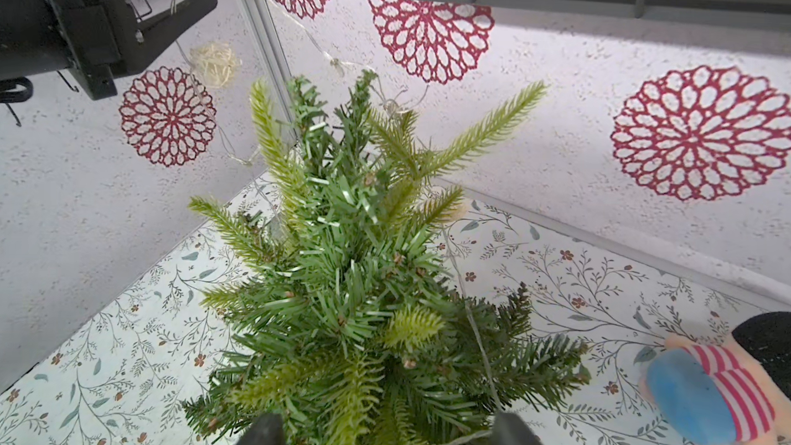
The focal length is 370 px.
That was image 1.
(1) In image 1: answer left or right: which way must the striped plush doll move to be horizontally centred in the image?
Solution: Left.
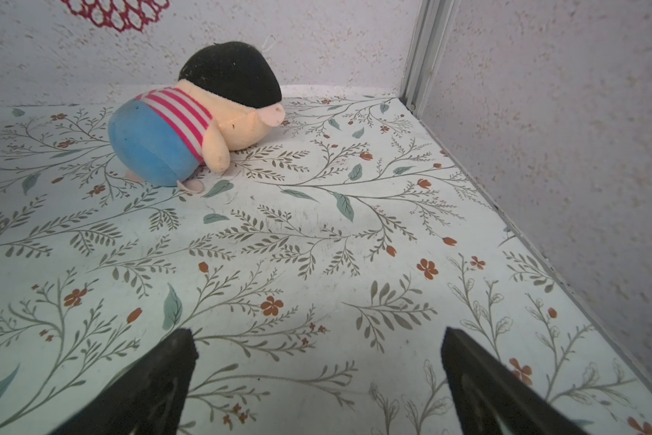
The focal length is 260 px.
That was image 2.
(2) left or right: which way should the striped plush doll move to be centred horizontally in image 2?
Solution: Right.
